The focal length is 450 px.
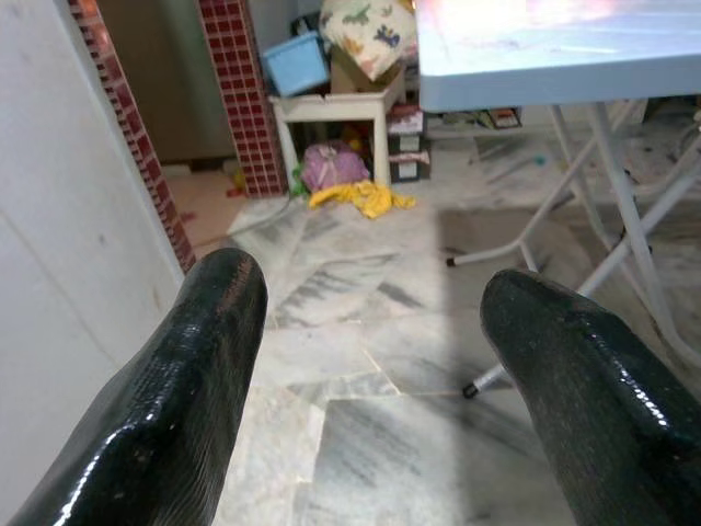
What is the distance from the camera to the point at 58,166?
74.2 centimetres

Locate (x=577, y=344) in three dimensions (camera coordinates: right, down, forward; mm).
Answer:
(36, 13, 70)

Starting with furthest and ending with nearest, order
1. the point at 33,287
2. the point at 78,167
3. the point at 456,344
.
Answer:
the point at 456,344, the point at 78,167, the point at 33,287

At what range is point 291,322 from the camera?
1.27 metres

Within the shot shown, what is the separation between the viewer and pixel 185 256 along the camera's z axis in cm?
103.8

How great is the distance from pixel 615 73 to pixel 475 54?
16.1 cm

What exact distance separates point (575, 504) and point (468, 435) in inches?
37.15

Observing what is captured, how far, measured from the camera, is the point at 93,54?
80.3 centimetres

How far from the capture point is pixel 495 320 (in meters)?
0.10

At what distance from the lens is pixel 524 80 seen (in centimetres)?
49.1

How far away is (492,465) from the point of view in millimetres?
878

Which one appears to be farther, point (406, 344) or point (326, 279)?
point (326, 279)

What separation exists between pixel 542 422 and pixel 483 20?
31.89 inches

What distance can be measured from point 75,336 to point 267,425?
448 mm

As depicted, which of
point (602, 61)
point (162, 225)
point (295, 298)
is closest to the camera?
point (602, 61)

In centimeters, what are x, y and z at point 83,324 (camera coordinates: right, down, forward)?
(-47.4, 10.8, 77.5)

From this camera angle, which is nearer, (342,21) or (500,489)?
(500,489)

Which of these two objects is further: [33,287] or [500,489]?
[500,489]

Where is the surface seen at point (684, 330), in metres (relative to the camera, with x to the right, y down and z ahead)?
(0.818, 0.167, 1.098)

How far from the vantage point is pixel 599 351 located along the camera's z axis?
67mm

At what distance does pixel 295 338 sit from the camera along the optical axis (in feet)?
4.02

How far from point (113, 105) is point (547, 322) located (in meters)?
0.96

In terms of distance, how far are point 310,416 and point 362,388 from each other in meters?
0.14
